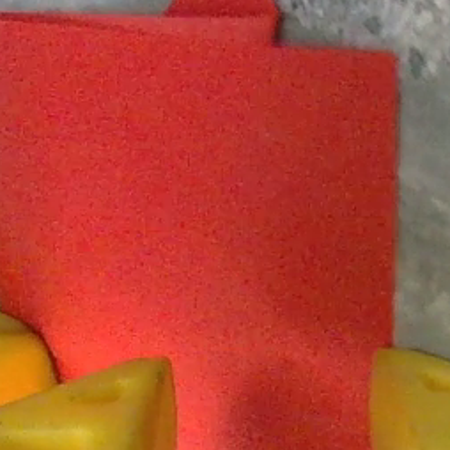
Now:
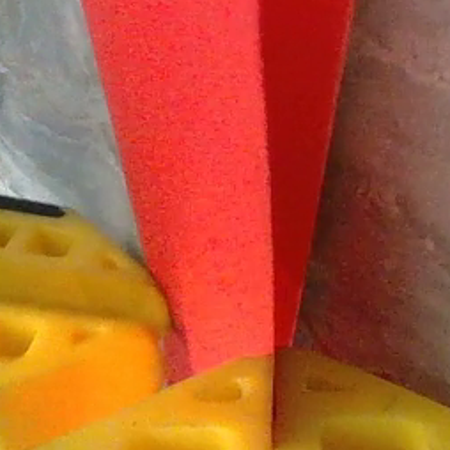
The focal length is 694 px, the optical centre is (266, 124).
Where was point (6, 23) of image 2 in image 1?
out of view
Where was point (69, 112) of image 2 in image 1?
out of view
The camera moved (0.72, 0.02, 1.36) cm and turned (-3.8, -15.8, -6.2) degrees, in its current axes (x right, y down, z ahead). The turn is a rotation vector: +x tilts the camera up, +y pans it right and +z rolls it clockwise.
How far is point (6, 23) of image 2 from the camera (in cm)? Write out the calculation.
In image 1: out of view, so can't triangulate
Depth by eye ≈ 20.6 cm
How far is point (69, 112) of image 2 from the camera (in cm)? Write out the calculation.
In image 1: out of view, so can't triangulate
Depth by eye ≈ 17.8 cm
